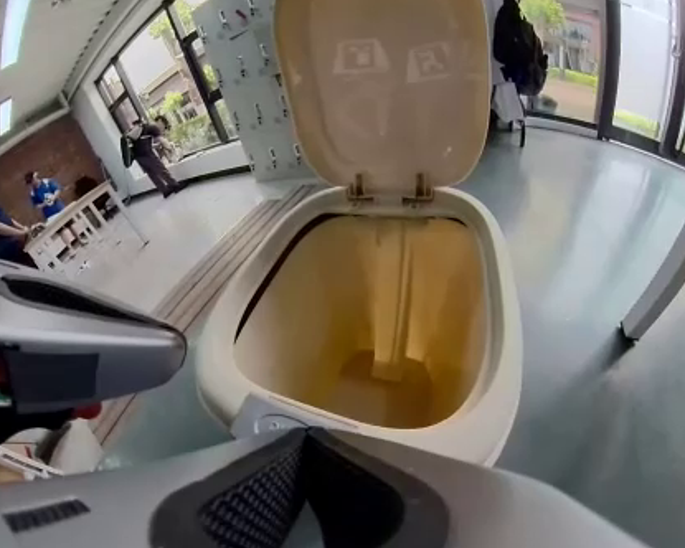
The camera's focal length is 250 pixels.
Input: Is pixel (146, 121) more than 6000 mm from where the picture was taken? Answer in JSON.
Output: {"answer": false}
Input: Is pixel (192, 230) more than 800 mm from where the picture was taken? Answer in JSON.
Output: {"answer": true}
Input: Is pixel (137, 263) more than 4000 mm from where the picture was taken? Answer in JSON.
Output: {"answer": false}
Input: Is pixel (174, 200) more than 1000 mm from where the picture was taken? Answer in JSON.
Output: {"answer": true}
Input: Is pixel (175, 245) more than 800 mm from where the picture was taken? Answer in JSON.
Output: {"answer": true}
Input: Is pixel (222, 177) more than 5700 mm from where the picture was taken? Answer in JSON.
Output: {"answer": false}
